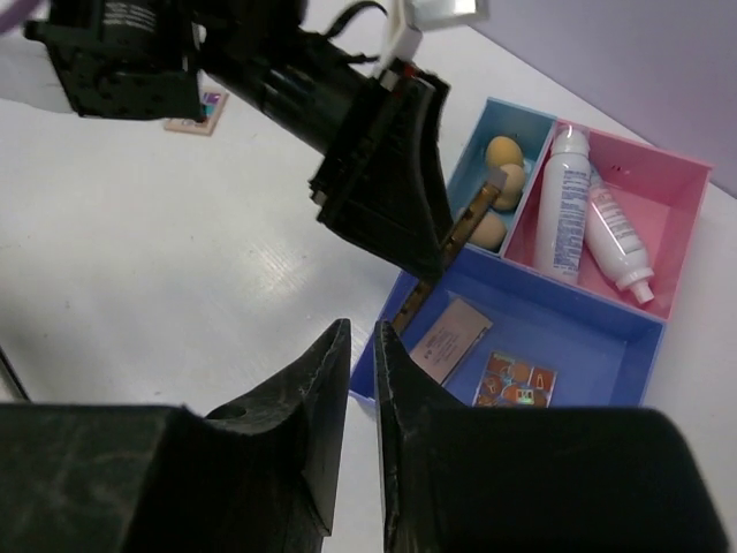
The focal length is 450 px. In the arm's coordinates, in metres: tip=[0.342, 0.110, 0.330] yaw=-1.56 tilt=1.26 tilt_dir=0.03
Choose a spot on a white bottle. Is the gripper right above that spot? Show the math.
White bottle: at (564, 202)
Where the gripper would land: (400, 415)
Error right in the image: about 0.160 m
Error up in the image: about 0.183 m
Image right, in the arm's axes = (cos(yaw), sin(yaw)) = (cos(-1.56), sin(-1.56)) = (0.011, -1.000)
Image up, in the arm's axes = (-sin(yaw), cos(yaw)) = (1.000, 0.011)
Move = error right * image right + error up * image up = 0.160 * (0.011, -1.000) + 0.183 * (1.000, 0.011) = (0.185, -0.158) m
New position = tip + move = (0.342, 0.110) + (0.185, -0.158) = (0.527, -0.048) m
Length of the move = sqrt(0.185^2 + (-0.158)^2) = 0.243 m
Lined up (within 0.02 m)? 0.243 >= 0.02, so no
